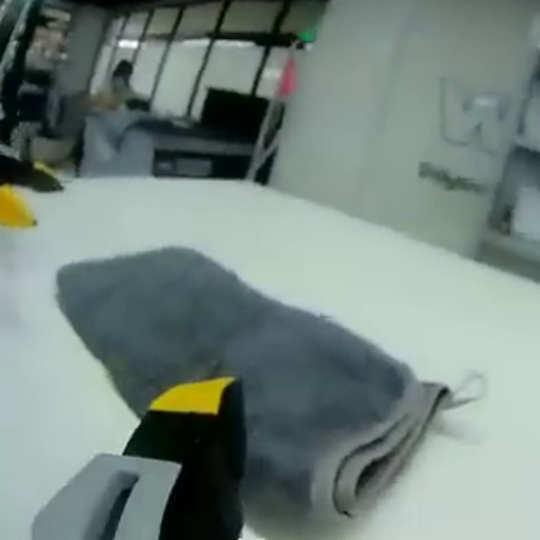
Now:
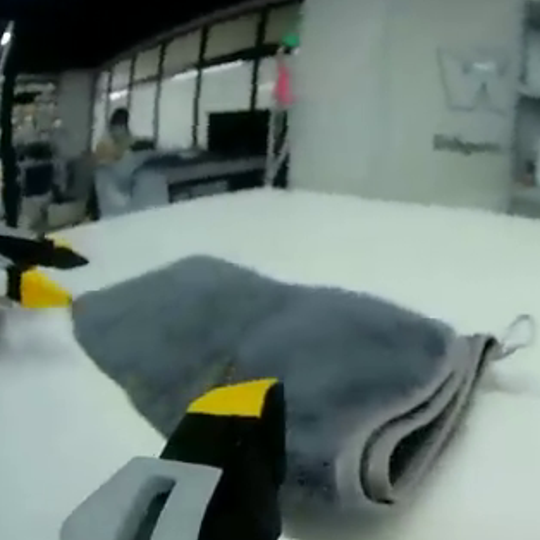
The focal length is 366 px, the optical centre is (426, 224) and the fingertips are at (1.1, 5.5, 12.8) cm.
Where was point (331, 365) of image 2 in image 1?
[305, 386]
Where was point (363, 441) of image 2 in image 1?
[337, 463]
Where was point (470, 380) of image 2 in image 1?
[422, 423]
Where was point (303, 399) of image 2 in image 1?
[280, 413]
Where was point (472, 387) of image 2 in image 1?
[422, 429]
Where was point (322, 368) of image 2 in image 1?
[297, 387]
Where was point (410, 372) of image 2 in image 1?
[371, 406]
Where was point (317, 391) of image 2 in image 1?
[292, 407]
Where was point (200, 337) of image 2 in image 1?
[187, 333]
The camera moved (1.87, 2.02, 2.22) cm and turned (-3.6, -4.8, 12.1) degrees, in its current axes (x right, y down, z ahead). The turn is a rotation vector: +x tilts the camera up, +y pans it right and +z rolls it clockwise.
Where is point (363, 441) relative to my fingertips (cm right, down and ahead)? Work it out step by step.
Same point in image 1: (337, 463)
Lens distortion: large, but it mostly cancels out here
Without the rotation = (337, 463) rotated by (3.6, 4.8, -12.1) degrees = (418, 439)
Disparity in x = 418 - 363 = 55 px
Pixels from centre = 418 - 426 = -8 px
Depth = (focal length * move right - pixels from centre * move ahead) / disparity = (366 * 1.87 - (-8) * 2.22) / 55 = (684.42 - (-17.76)) / 55 = 702.18 / 55 = 12.8 cm
Right of the camera ~ -2.5 cm
Down from the camera ~ 8.8 cm
From the fingertips = (right, down, depth) - fingertips = (-2.5, 8.8, 12.8) - (1.1, 5.5, 12.8) = (-3.6, 3.3, 0.0) cm
Is that point where the fingertips would close? no
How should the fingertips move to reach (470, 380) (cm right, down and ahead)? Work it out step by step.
Same point in image 1: (422, 423)
Lens distortion: too large to triangulate
Depth by eye ~ 21.5 cm
Right of the camera ~ 2.8 cm
Down from the camera ~ 9.9 cm
From the fingertips = (right, down, depth) - fingertips = (2.8, 9.9, 21.5) - (1.1, 5.5, 12.8) = (1.7, 4.4, 8.7) cm
Is that point where the fingertips would close? no
